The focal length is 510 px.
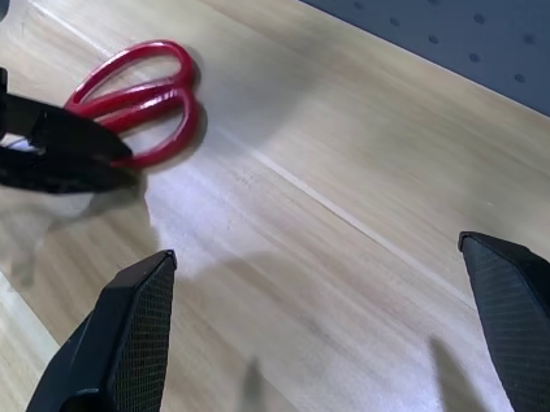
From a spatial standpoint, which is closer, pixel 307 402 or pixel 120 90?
pixel 307 402

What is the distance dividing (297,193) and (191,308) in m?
0.07

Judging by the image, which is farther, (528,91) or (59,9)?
(59,9)

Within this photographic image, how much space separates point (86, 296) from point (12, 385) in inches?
1.98

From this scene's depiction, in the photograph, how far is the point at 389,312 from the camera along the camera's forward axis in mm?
208

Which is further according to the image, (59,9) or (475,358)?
(59,9)

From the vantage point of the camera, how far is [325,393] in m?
0.20

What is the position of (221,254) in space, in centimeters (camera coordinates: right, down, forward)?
(-2.4, 2.2, 23.7)

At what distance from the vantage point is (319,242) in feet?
0.75

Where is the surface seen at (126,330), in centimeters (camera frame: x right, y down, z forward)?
(-2.7, 2.3, 9.2)

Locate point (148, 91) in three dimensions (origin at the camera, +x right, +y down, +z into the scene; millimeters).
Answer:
(-69, -62, 285)

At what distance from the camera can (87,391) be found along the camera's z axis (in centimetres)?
7.9

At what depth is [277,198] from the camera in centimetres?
24.3

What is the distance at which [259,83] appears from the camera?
27.9cm

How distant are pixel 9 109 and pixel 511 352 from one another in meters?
0.22

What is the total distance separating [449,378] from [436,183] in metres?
0.09

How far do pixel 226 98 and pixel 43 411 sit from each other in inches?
8.74

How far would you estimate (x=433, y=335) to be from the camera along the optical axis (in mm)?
200

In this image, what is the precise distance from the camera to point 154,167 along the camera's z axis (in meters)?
0.27

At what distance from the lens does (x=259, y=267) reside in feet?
0.75

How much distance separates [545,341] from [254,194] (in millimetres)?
174
